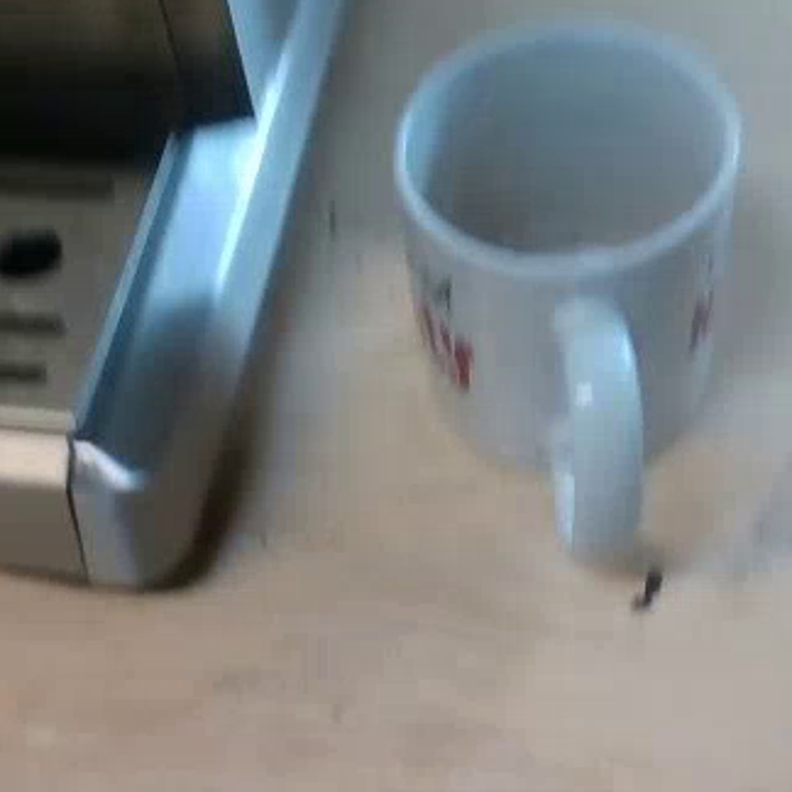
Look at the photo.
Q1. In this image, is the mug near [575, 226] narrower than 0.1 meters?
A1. Yep.

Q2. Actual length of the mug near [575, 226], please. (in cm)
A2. 11.5

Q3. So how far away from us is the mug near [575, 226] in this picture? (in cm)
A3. 42.3

